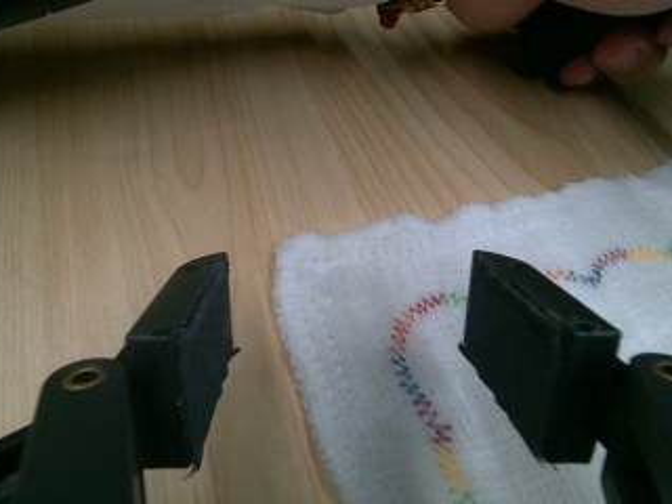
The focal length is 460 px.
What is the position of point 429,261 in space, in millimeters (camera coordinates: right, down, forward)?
(27, 3, 135)

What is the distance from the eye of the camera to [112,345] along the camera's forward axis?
0.356 feet

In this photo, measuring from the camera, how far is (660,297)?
143mm

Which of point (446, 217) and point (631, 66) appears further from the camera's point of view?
point (631, 66)

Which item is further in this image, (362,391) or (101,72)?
(101,72)

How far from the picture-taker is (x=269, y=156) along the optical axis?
0.482ft

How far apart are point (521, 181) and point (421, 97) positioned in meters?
0.049

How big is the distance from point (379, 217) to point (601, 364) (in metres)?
0.082

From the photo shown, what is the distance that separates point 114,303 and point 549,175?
0.475 feet

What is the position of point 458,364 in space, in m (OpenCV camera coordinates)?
(0.032, 0.029, 0.121)

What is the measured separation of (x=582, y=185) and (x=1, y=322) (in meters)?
0.180

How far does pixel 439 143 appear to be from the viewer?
0.162 metres

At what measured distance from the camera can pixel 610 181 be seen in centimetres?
16.4

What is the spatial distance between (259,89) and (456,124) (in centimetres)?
7.3

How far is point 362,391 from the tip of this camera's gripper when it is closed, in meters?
0.026

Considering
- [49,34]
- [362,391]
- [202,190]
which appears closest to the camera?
[362,391]

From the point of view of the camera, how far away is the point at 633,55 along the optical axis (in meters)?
0.162

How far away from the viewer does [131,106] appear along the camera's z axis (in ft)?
0.489

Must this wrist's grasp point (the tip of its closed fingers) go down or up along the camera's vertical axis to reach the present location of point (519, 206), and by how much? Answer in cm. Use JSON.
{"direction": "up", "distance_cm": 2.3}

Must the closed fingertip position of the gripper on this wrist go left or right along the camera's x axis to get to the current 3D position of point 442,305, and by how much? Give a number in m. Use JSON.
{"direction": "right", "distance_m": 0.027}

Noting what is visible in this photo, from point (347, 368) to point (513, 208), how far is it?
7.8cm

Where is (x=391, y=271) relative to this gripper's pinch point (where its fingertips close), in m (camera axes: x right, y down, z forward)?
(0.013, -0.003, 0.019)

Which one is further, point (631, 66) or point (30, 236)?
point (631, 66)

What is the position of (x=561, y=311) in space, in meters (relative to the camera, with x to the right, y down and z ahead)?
(0.035, 0.009, 0.073)

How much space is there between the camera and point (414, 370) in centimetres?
11.8

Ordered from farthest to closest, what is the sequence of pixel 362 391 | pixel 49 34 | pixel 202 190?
1. pixel 49 34
2. pixel 202 190
3. pixel 362 391

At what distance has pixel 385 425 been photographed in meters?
0.110
